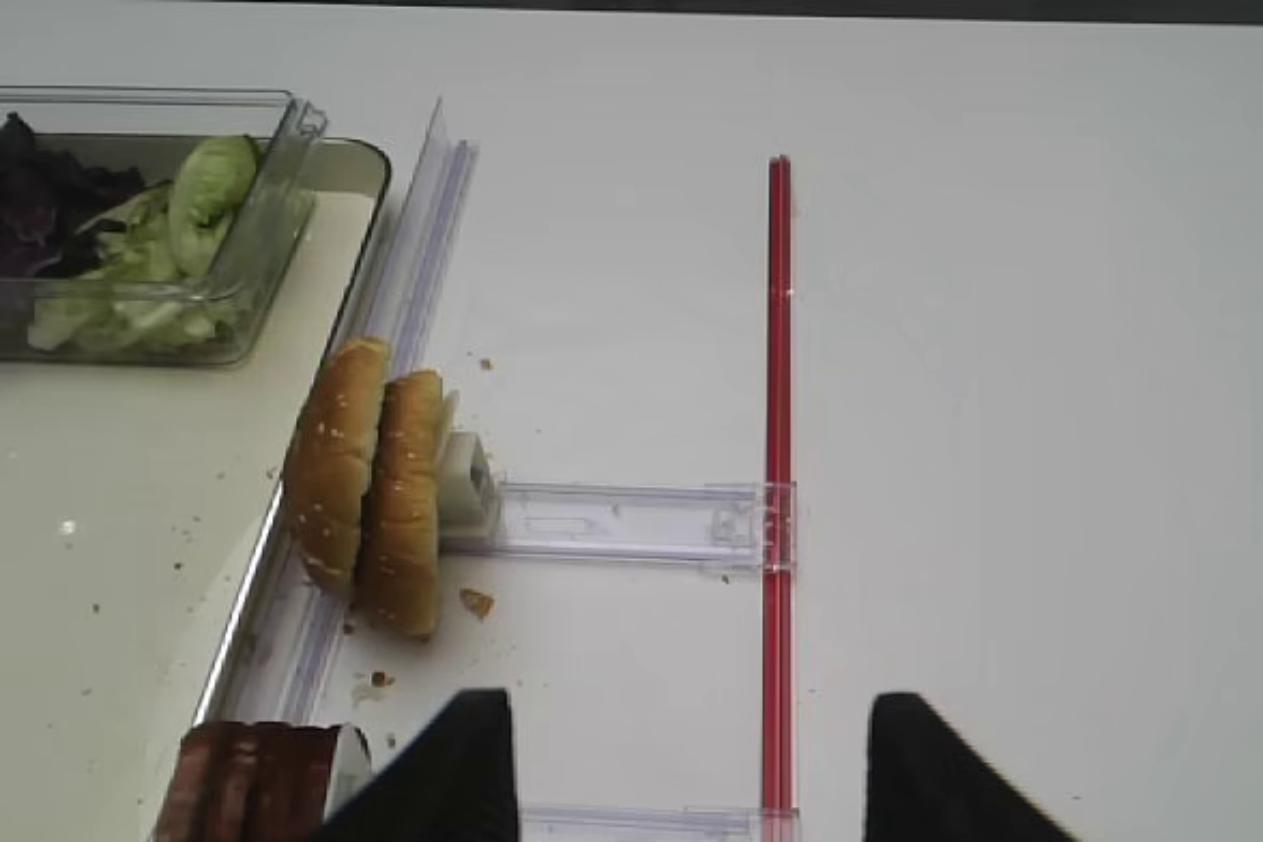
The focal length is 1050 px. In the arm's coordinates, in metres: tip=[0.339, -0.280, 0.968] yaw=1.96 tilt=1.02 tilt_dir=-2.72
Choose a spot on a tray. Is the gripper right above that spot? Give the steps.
Tray: at (136, 471)
Going straight down, the gripper lands: below the picture
Error right in the picture ≈ -0.230 m
Error up in the picture ≈ 0.210 m
Picture right, in the arm's axes = (cos(yaw), sin(yaw)) = (cos(1.96), sin(1.96)) = (-0.379, 0.925)
Picture up, in the arm's axes = (-sin(yaw), cos(yaw)) = (-0.925, -0.379)
Move = error right × picture right + error up × picture up = -0.230 × (-0.379, 0.925) + 0.210 × (-0.925, -0.379) = (-0.107, -0.292) m
Goal = tip + move = (0.339, -0.280) + (-0.107, -0.292) = (0.232, -0.572) m
Distance to move = √((-0.107)² + (-0.292)²) = 0.311 m
Lined up (within 0.02 m)? 0.311 ≥ 0.02, so no
